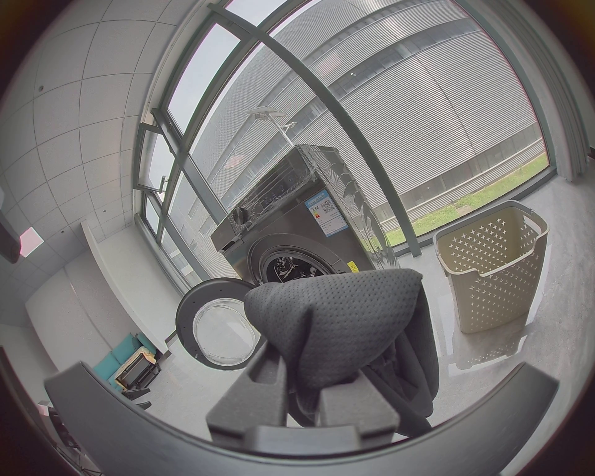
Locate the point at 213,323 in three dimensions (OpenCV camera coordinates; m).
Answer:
(-0.357, 0.365, 0.582)

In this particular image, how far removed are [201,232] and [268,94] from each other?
78.73 inches

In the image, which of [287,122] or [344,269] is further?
[287,122]

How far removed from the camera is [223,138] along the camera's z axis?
1.311 meters

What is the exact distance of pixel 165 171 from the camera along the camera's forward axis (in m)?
1.829

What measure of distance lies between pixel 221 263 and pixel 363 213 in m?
2.357

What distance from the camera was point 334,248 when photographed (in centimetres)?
43.3

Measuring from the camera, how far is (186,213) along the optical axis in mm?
2127

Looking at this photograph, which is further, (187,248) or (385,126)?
(187,248)

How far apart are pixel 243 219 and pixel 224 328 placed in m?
0.476

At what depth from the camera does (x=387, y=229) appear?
1054 millimetres

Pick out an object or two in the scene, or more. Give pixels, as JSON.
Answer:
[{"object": "garment", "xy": [346, 322]}]

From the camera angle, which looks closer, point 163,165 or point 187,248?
point 163,165

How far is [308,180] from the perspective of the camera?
36.3 centimetres

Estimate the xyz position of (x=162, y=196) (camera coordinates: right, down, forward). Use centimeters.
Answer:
(-230.4, -71.1, 219.9)

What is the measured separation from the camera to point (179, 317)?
0.538 metres

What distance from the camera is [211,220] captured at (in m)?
1.949

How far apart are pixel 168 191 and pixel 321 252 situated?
104.48 inches
